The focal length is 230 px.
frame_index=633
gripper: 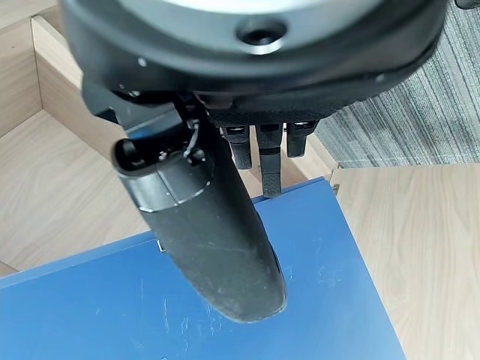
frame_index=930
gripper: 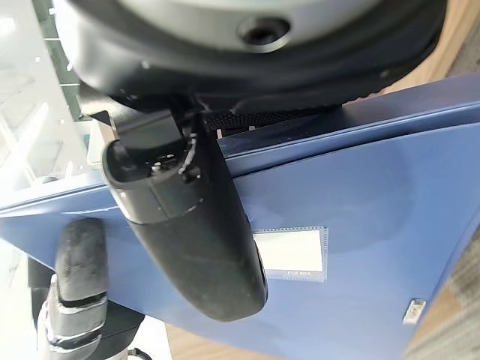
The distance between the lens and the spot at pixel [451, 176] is 9.2 cm.
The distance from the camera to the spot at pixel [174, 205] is 6.0 cm.
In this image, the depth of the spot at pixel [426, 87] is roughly 9.3 cm.
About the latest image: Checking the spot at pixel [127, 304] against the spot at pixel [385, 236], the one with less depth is the spot at pixel [385, 236].
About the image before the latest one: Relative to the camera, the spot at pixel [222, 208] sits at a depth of 6.8 cm.
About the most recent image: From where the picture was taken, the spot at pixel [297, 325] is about 19.8 cm away.
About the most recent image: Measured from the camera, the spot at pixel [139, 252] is 12.6 cm away.
